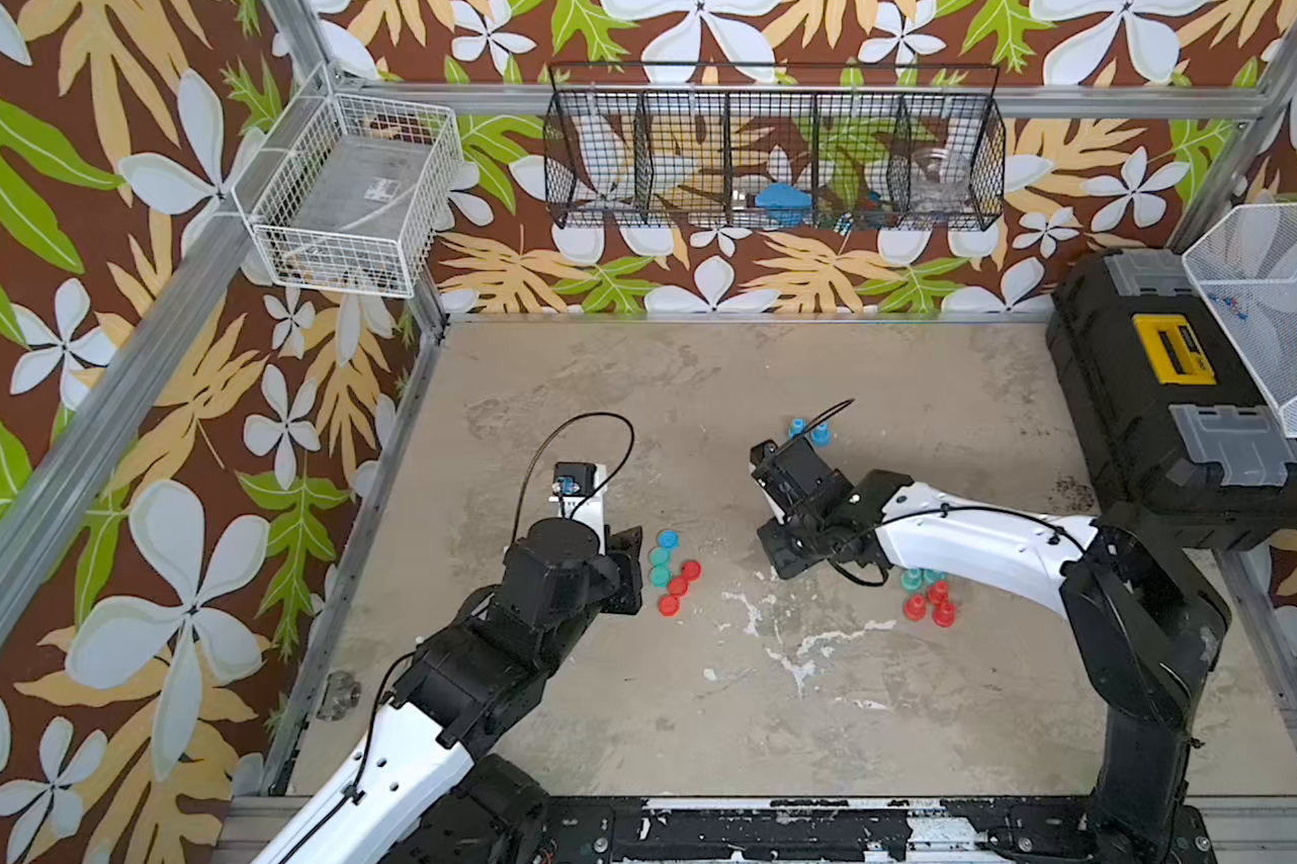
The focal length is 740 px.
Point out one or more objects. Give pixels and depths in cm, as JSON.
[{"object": "black base rail", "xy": [1048, 841], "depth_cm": 76.0}, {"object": "aluminium frame post", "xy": [1215, 169], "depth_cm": 104.3}, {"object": "black toolbox yellow latch", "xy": [1165, 427], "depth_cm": 88.2}, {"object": "black wire basket back", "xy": [730, 147], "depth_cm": 98.6}, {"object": "blue object in basket", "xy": [784, 203], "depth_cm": 95.9}]
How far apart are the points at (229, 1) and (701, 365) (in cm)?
71.7
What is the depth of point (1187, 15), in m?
0.889
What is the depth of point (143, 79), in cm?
66.1
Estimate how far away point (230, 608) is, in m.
0.778
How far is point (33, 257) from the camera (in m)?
0.561
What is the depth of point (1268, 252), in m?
0.981
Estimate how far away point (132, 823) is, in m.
0.650
